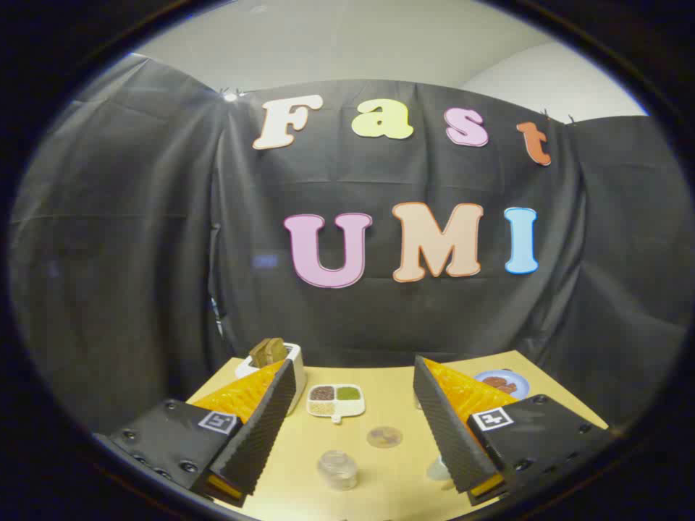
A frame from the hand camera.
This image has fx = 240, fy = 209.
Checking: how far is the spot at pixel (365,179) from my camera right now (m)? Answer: 0.821 m
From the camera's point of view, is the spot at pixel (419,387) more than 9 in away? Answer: nope
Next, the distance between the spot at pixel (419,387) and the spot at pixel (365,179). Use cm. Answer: 82.3 cm
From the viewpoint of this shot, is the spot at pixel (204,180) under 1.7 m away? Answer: yep
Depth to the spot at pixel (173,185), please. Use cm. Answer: 63.4 cm
